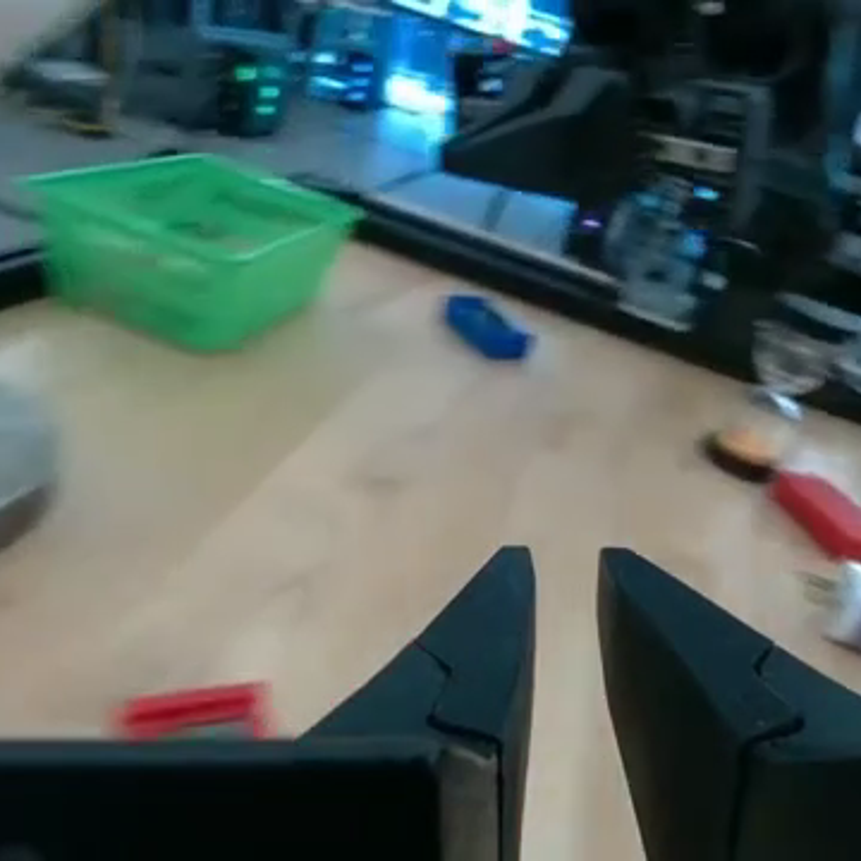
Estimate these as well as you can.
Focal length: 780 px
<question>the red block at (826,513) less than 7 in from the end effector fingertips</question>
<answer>No.</answer>
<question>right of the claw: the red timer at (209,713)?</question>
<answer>No.</answer>
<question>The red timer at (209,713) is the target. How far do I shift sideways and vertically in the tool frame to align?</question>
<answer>Left by 8 cm, down by 7 cm.</answer>
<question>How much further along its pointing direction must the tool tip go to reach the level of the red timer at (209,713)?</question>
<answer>Approximately 6 cm.</answer>
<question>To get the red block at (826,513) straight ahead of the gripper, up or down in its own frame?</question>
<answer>Down.</answer>
